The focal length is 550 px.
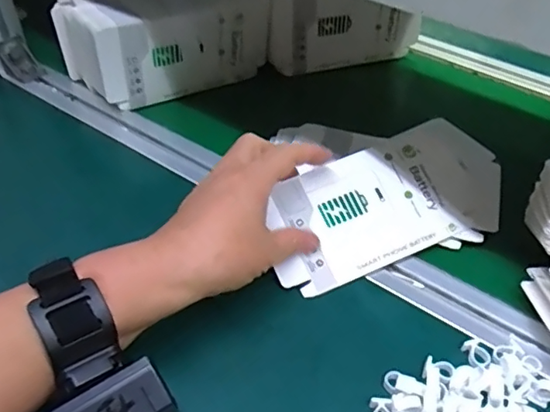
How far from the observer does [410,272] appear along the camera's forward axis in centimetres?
40.1

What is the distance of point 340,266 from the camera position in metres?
0.391

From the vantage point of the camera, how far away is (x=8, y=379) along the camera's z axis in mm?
273

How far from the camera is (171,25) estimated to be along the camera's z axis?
0.511 m

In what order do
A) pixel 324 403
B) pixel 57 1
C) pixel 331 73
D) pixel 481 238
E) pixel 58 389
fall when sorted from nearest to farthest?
pixel 58 389 < pixel 324 403 < pixel 481 238 < pixel 57 1 < pixel 331 73

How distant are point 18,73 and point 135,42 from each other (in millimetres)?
172

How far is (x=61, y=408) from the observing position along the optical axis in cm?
28.1

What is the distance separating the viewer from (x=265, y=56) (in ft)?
1.925

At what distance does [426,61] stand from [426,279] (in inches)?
13.07

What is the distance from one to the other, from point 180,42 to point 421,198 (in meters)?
0.273

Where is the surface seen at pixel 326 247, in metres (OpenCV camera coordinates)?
(0.038, 0.030, 0.394)

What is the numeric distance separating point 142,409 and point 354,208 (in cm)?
20.8

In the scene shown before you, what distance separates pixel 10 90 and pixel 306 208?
37.0 centimetres

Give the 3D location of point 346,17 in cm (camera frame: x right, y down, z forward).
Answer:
(7.6, -19.8, 58.1)

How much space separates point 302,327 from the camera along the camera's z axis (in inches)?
14.16

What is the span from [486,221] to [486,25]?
7.02 inches

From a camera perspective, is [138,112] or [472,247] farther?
[138,112]

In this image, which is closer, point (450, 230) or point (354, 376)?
point (354, 376)

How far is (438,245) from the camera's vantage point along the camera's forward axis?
41.1 centimetres

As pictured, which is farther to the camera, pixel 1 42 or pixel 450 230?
pixel 1 42

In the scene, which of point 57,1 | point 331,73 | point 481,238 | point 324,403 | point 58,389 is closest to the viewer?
point 58,389

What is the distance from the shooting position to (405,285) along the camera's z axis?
394 millimetres

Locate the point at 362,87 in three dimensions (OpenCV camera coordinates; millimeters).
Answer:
(101, -135, 626)
